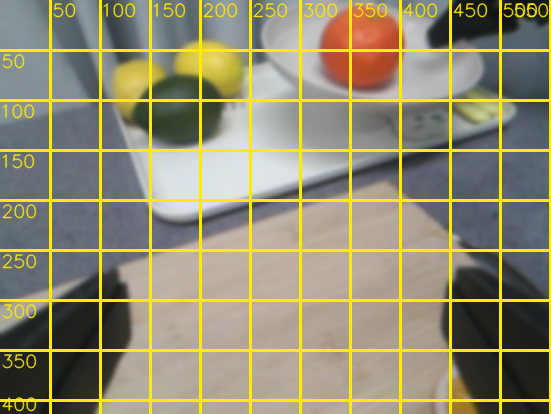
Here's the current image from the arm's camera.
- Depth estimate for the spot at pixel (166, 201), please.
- 396mm.
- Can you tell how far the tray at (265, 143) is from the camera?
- 463mm.
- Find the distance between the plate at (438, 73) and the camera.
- 439mm.
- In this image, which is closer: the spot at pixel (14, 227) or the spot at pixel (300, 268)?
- The spot at pixel (300, 268).
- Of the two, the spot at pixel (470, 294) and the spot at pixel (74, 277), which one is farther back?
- The spot at pixel (74, 277).
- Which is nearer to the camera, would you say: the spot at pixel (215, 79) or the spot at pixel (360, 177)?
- The spot at pixel (360, 177).
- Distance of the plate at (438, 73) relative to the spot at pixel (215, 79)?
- 233mm.
